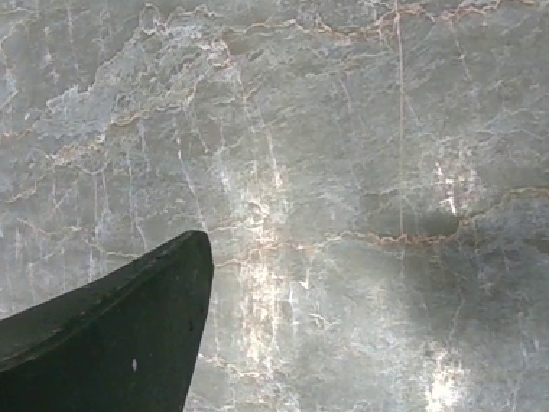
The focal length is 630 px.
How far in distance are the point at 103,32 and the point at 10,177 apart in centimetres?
8.1

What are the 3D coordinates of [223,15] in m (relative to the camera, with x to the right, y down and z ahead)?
(-0.016, -0.063, 0.210)

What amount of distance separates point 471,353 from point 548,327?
22 mm

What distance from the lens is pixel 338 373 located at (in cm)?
19.0

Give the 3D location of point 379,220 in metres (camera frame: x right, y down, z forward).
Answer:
(0.030, 0.004, 0.178)

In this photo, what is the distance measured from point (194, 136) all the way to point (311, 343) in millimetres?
80

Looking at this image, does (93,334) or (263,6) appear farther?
(263,6)

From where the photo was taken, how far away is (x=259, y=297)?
207 mm

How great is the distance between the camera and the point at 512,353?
0.155m

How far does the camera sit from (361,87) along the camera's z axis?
17.9 centimetres

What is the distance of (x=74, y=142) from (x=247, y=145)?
0.087 m

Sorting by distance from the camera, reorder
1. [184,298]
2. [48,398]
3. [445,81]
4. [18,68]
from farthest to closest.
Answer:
[18,68] > [445,81] > [184,298] > [48,398]

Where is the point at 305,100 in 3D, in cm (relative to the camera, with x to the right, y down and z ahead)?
(1.0, -3.2, 19.2)

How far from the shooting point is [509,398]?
0.157 meters

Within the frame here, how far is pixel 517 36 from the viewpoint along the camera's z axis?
0.490 ft

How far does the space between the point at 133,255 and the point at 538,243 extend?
149 mm

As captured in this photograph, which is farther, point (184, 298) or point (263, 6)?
point (263, 6)

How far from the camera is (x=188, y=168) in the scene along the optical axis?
224 mm

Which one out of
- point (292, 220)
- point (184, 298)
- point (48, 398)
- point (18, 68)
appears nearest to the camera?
point (48, 398)

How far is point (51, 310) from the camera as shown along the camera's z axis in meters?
0.104

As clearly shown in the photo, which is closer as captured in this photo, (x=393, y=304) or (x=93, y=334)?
(x=93, y=334)

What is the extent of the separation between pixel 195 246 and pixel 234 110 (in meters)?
0.078

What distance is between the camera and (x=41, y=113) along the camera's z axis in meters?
0.273
